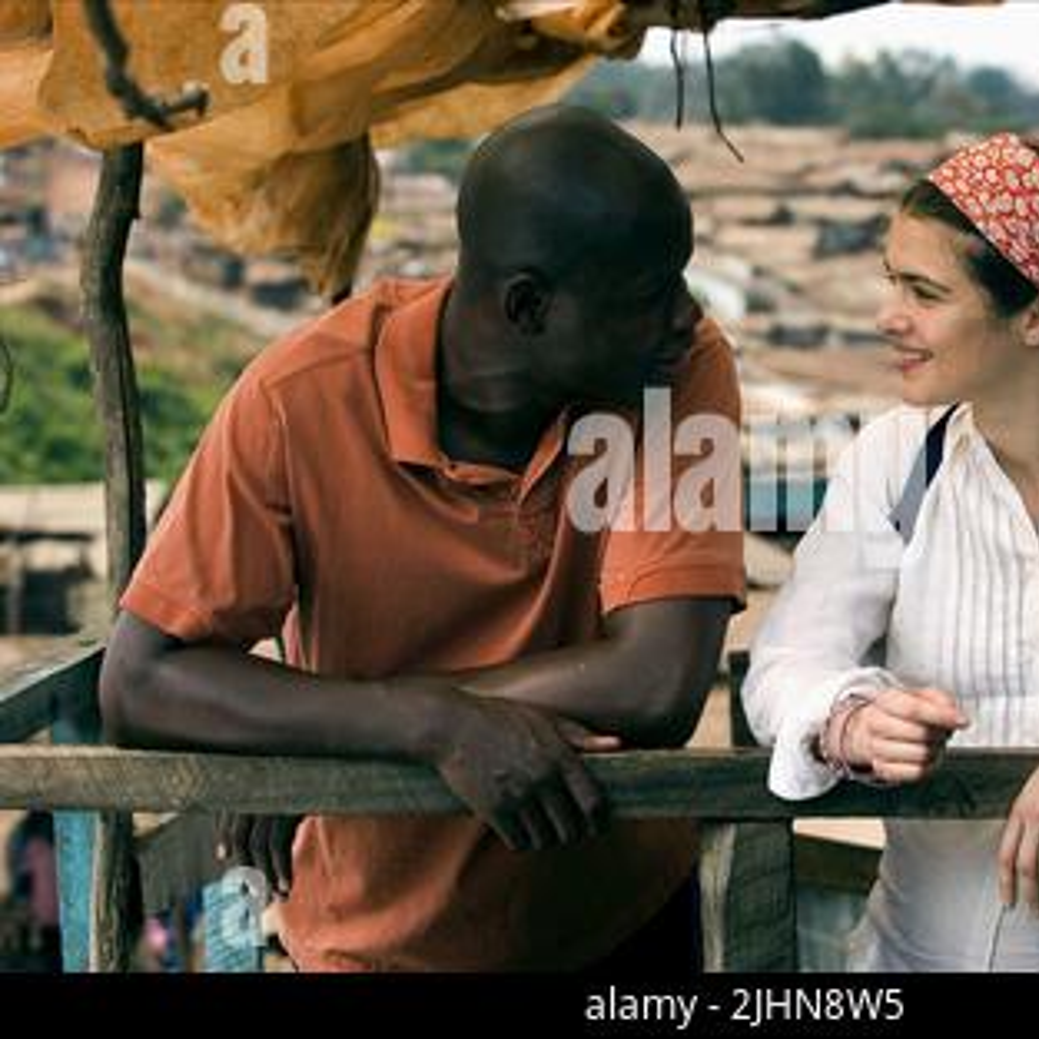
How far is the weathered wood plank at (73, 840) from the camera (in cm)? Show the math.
Endpoints: (72, 711), (77, 972)
Physical size ≈ 32.4 cm
Size in the image = √((77 − 72)² + (972 − 711)²) = 261 px
Focal length ≈ 2600 px
Distance = focal length × physical size ÷ size in the image = 2600 × 32.4 ÷ 261 = 322.8 cm
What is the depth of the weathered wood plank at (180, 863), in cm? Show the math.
Endpoints: (174, 814), (174, 906)
Physical size ≈ 13.0 cm
Size in the image = 906 − 814 = 92 px
Distance = focal length × physical size ÷ size in the image = 2600 × 13.0 ÷ 92 = 367.4 cm
